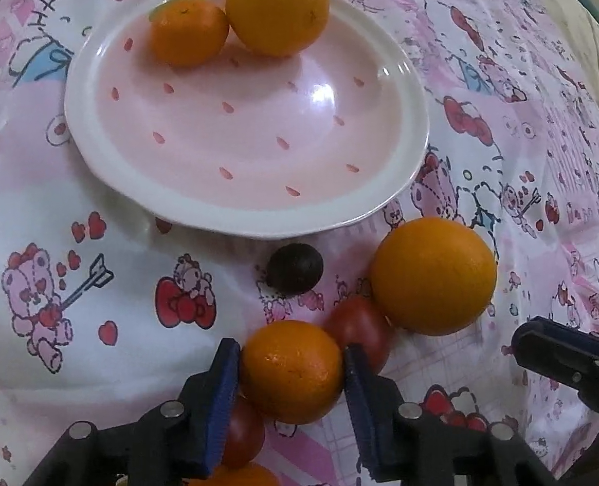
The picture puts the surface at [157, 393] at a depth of 11.1 cm.
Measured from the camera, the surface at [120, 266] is 11.7 cm away.
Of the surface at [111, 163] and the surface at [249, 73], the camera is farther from the surface at [249, 73].
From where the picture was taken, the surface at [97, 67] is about 12.2 cm away.
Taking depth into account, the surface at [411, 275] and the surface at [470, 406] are 10.3 cm apart.
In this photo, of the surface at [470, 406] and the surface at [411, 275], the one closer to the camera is the surface at [411, 275].
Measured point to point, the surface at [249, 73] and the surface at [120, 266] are 13.0 cm apart.
